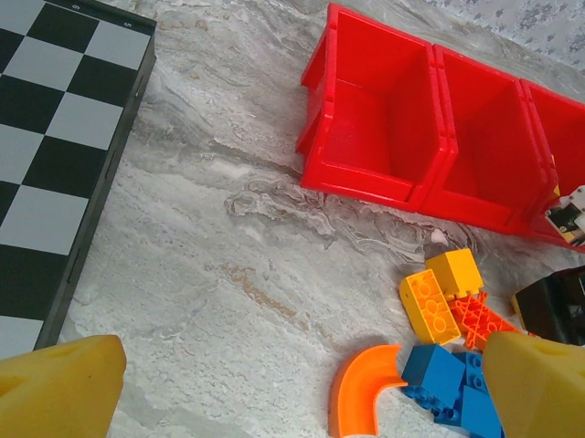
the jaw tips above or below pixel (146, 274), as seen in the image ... below
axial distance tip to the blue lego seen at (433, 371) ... 136 mm
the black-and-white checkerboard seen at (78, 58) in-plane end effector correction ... left 173 mm, up 66 mm
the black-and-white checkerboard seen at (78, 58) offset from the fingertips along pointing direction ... 230 mm
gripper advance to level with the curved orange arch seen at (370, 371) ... 136 mm
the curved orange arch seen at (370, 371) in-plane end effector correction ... right 56 mm, down 161 mm
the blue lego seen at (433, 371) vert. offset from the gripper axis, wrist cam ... down 160 mm
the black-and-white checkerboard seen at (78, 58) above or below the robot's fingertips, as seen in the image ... above
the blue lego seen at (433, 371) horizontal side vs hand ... right
